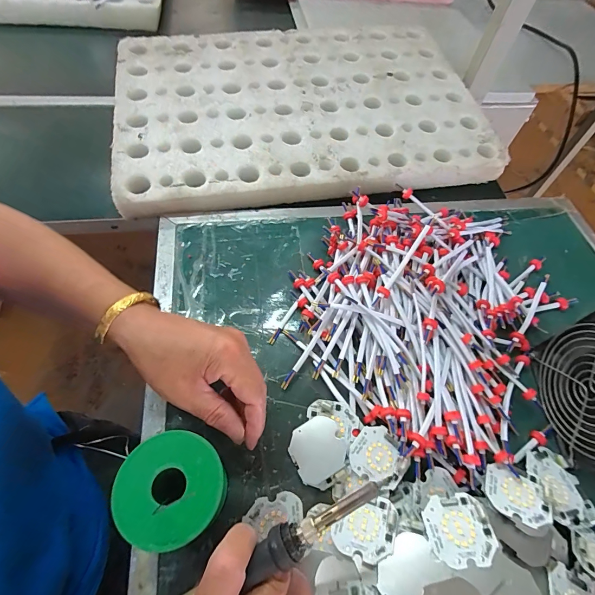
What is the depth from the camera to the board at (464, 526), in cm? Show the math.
Edge pixels: (425, 532), (494, 532)
Physical size across the line of sight ≈ 5.1 cm
Apparent size = 494 − 425 = 69 px
Focal length ≈ 340 px
Distance = focal length × physical size / apparent size = 340 × 5.1 / 69 = 25.1 cm
